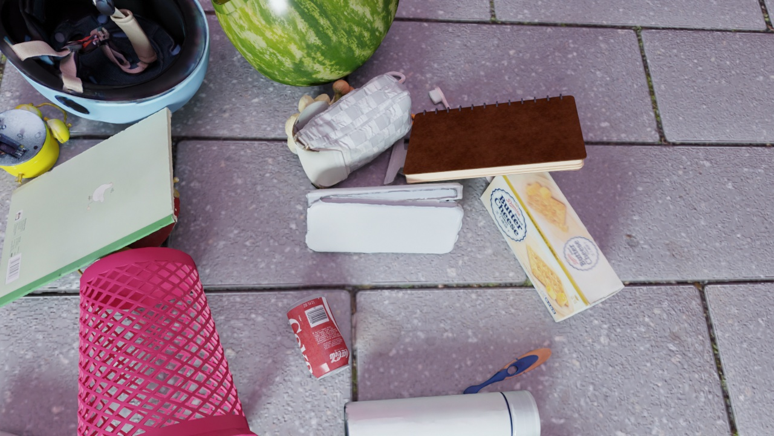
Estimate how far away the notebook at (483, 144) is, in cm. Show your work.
Opposite edges: (407, 148), (582, 133)
Real size parallel to the image plane: about 23.9 cm
Size in the image = sqrt((582 - 407)^2 + (148 - 133)^2) = 176 px
Focal length: about 550 px
Depth = focal length * real size / size in the image = 550 * 23.9 / 176 = 74.7 cm
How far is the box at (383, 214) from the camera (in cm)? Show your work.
Opposite edges: (306, 218), (462, 218)
Real size parallel to the image plane: about 20.8 cm
Size in the image = 462 - 306 = 156 px
Depth = focal length * real size / size in the image = 550 * 20.8 / 156 = 73.3 cm
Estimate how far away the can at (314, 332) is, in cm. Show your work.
Opposite edges: (300, 301), (332, 374)
Real size parallel to the image plane: about 10.0 cm
Size in the image = sqrt((332 - 300)^2 + (374 - 301)^2) = 80 px
Depth = focal length * real size / size in the image = 550 * 10.0 / 80 = 68.8 cm
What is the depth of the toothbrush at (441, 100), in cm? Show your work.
Opposite edges: (437, 87), (437, 172)
Real size parallel to the image plane: about 12.8 cm
Size in the image = 172 - 87 = 85 px
Depth = focal length * real size / size in the image = 550 * 12.8 / 85 = 82.8 cm
